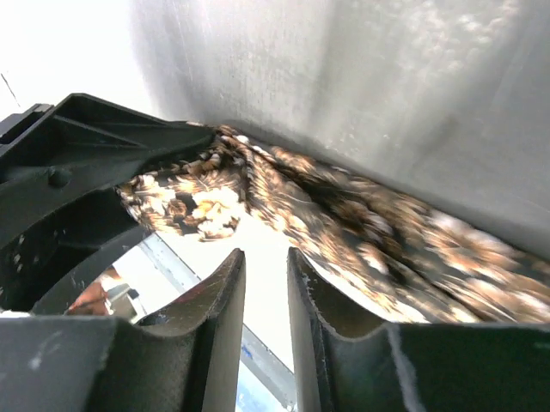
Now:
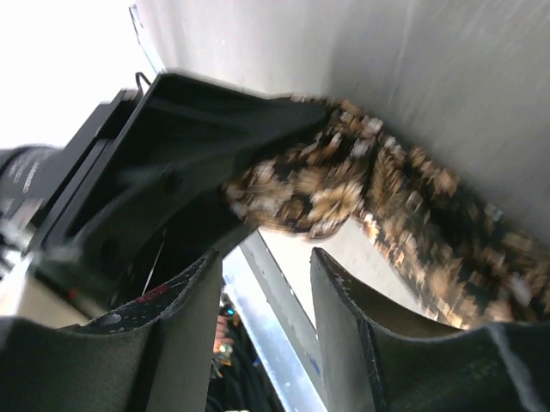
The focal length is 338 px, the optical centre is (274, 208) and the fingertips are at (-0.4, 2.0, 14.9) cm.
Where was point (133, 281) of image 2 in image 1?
[20, 271]
